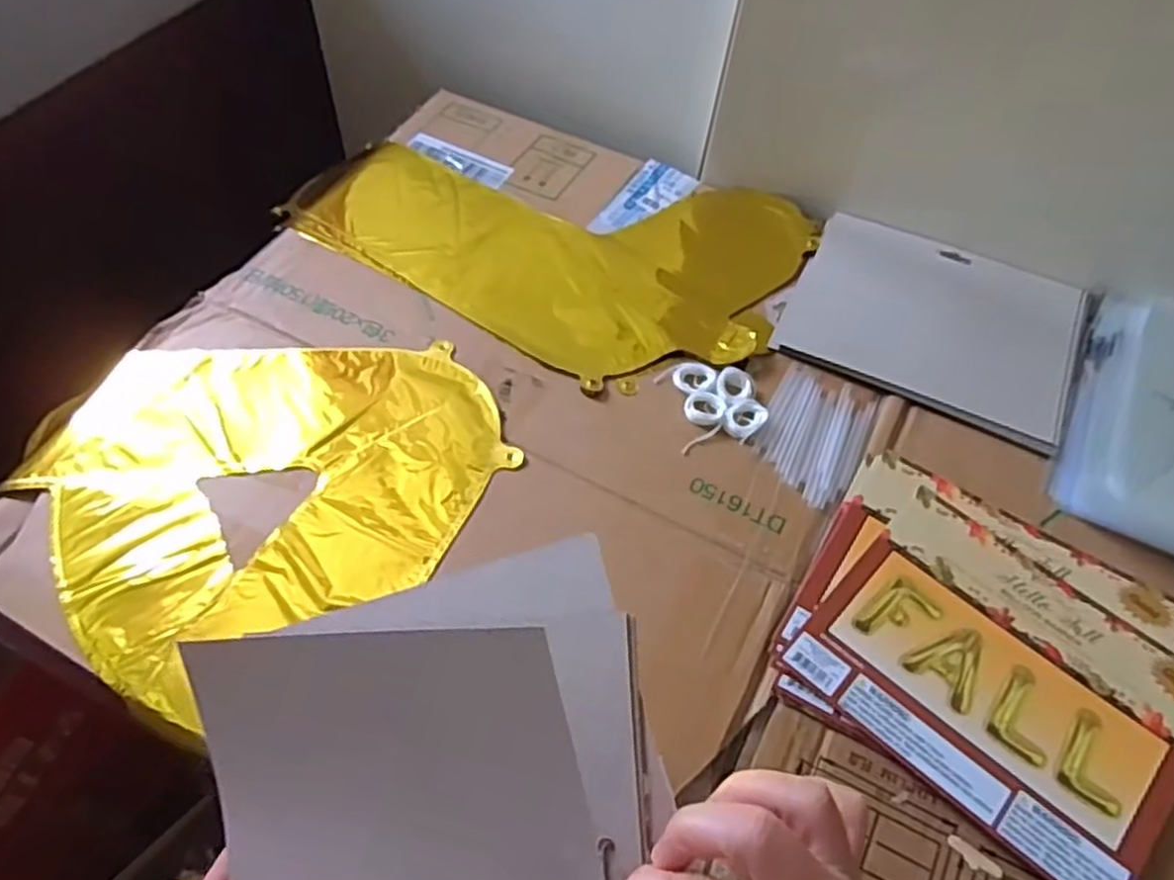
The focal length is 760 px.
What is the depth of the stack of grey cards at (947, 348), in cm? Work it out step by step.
Opposite edges: (797, 278), (1072, 377)
Actual span: about 21.7 cm
Span in pixels = sqrt((1072 - 797)^2 + (377 - 278)^2) = 292 px
Distance from the camera = focal length * actual span / span in pixels = 760 * 21.7 / 292 = 56.5 cm
